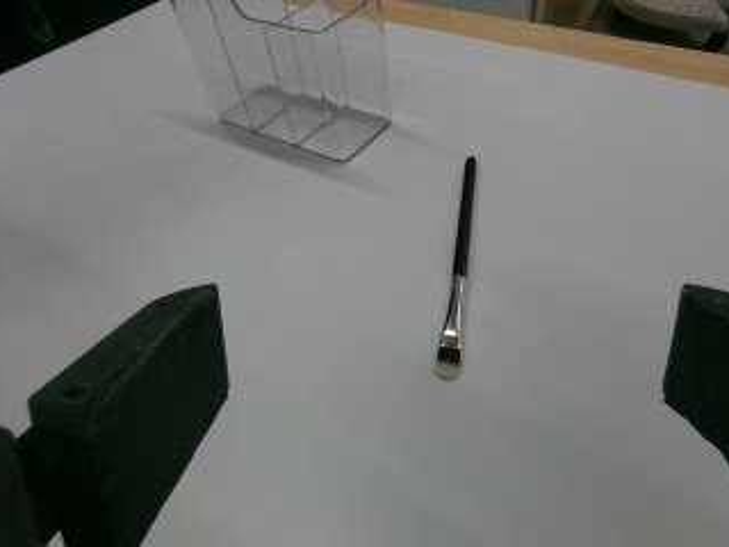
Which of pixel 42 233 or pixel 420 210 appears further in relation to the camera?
pixel 42 233

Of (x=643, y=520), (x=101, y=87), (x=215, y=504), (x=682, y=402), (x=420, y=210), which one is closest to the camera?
(x=682, y=402)

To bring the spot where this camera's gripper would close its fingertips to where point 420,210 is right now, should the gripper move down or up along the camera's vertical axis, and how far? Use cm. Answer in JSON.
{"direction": "up", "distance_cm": 4.3}

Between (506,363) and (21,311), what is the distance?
0.830 ft

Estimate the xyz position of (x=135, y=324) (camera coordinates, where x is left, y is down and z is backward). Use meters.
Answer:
(0.034, 0.008, -0.077)

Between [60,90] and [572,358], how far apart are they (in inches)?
18.71

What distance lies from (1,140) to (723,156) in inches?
20.26

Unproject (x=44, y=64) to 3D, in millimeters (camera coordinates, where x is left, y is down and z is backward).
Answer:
(305, -200, -495)

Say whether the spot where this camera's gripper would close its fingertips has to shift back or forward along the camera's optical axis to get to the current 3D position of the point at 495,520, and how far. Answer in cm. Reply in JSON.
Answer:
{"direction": "forward", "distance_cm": 6.2}

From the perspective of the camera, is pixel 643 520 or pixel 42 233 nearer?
pixel 643 520

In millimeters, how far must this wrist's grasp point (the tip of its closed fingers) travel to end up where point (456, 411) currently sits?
107

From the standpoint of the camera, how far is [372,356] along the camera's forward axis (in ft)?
0.74

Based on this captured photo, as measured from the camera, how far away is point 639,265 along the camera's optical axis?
23.9cm

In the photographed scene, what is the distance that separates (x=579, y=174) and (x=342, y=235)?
147 millimetres

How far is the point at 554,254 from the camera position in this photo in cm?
25.1

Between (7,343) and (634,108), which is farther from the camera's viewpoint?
(634,108)

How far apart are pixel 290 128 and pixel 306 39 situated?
7.4 centimetres

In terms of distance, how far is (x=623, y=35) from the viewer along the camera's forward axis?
1647mm

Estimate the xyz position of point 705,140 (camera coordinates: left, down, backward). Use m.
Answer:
(-0.215, -0.084, -0.296)

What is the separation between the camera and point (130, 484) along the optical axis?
6.6 cm

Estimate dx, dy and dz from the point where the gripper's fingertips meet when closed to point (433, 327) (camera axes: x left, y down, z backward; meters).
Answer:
(-0.016, 0.019, -0.121)

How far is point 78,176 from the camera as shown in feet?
1.17

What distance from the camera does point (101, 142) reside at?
383 millimetres

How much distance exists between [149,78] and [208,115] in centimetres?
10.0

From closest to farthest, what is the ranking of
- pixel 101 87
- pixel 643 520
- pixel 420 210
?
pixel 643 520 → pixel 420 210 → pixel 101 87

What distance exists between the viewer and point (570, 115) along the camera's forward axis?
0.33 metres

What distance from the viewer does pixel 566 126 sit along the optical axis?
323 mm
